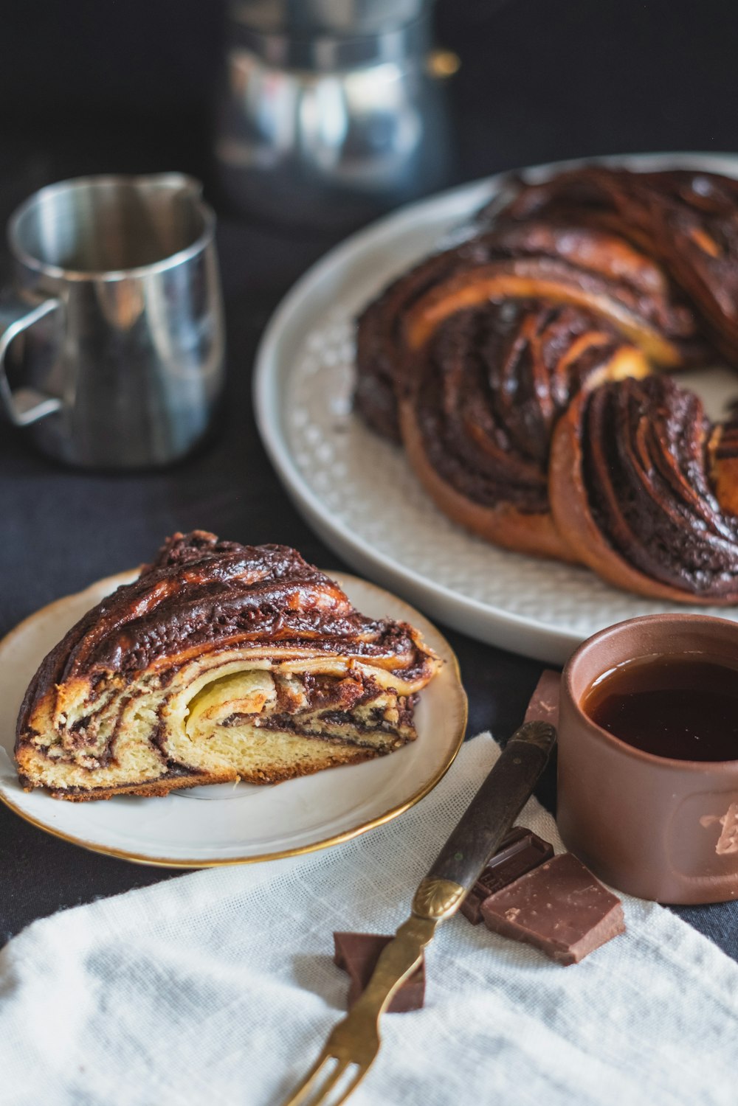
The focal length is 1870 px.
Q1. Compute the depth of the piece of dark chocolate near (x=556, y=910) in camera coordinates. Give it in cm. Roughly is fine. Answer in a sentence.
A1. The distance between the lens and the piece of dark chocolate near (x=556, y=910) is 44 cm.

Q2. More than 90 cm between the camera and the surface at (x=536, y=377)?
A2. No

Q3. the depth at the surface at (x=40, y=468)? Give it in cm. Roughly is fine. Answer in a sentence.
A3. In camera coordinates, the surface at (x=40, y=468) has a depth of 63 cm.

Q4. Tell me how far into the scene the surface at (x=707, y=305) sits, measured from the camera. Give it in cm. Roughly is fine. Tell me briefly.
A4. The surface at (x=707, y=305) sits 64 cm from the camera.

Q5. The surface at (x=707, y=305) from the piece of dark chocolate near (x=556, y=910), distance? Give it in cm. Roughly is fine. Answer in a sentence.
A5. The 3D distance between the surface at (x=707, y=305) and the piece of dark chocolate near (x=556, y=910) comes to 28 cm.

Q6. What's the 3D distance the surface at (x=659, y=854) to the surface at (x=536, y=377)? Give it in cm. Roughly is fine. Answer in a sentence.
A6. Measured in 3D, the distance from the surface at (x=659, y=854) to the surface at (x=536, y=377) is 17 cm.

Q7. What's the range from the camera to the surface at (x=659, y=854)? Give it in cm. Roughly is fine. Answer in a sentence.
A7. Measured from the camera, the surface at (x=659, y=854) is 44 cm away.

